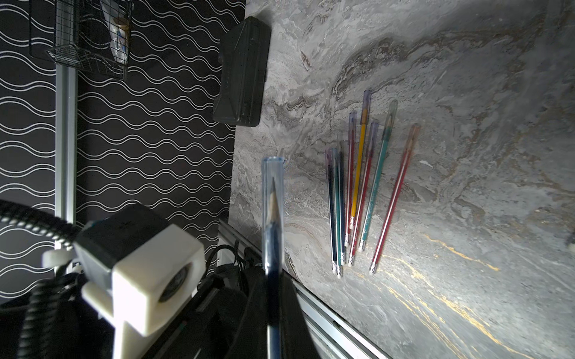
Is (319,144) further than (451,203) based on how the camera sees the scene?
Yes

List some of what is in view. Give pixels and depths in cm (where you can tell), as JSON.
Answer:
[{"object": "clear protective cover", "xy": [273, 174]}, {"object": "dark blue pencil", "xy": [271, 236], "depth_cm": 8.8}]

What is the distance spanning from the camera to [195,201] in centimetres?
65.8

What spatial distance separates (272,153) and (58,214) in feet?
1.631

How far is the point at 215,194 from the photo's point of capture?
695 millimetres

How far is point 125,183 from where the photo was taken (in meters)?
0.539

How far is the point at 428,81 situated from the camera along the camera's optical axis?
0.239 metres

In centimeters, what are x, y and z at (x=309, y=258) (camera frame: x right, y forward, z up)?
(5.8, 37.8, -14.5)

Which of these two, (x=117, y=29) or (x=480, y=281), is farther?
(x=117, y=29)

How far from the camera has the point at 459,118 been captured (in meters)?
0.215

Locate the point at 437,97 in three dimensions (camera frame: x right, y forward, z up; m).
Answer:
(0.184, 0.231, 0.084)

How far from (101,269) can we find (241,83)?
471mm

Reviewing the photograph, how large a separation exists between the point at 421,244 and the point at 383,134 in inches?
5.36

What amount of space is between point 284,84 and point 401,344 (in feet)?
1.506

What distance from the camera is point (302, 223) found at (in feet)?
1.295

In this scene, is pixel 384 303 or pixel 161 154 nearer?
pixel 384 303

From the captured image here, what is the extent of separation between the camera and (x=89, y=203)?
0.500 m

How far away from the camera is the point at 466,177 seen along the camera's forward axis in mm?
210
